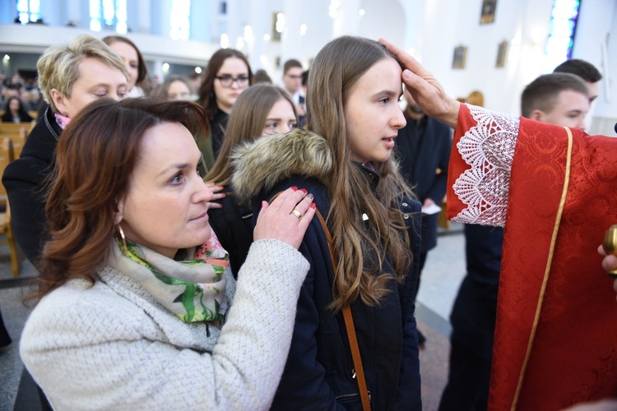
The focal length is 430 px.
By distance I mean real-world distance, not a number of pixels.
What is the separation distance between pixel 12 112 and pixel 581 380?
9.42m

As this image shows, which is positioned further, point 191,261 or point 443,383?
point 443,383

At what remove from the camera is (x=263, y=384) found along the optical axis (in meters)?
0.94

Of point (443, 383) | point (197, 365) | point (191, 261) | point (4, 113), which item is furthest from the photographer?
point (4, 113)

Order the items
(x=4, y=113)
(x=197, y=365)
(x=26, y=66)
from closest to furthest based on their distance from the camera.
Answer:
(x=197, y=365) < (x=4, y=113) < (x=26, y=66)

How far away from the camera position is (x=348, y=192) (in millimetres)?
1275

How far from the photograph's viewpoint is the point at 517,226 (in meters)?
1.32

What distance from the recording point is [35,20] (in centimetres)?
2391

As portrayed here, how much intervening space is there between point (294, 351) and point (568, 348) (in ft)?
2.73

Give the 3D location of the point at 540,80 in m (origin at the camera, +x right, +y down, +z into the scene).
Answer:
(1.30, -0.70, 2.38)

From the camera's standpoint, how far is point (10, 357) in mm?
2609

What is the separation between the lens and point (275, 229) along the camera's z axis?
1.11 m

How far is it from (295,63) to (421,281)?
3.26 m

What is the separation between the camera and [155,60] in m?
23.9

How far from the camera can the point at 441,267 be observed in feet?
15.2

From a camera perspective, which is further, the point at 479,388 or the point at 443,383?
the point at 443,383

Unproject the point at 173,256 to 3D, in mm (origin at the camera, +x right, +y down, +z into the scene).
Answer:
(-379, 142, 1198)

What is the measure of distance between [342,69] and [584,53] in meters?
13.4

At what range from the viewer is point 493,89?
1221cm

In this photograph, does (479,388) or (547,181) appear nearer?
(547,181)

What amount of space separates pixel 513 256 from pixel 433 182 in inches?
81.9

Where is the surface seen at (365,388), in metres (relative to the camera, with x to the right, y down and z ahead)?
(0.17, 0.55, 1.27)

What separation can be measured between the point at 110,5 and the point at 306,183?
31063 mm
